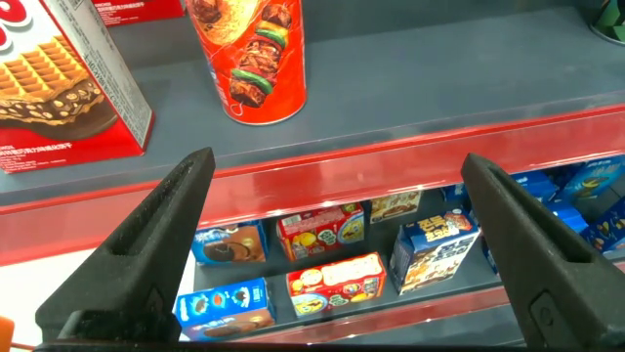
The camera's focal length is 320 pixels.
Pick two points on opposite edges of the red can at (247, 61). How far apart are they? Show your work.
Actual size ≈ 6.1 cm
Edge pixels: (210, 63), (303, 59)
Apparent size = √((303 - 210)² + (63 - 59)²) = 93 px
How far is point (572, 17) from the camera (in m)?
0.310
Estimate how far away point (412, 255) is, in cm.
44.3
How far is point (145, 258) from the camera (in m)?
0.078
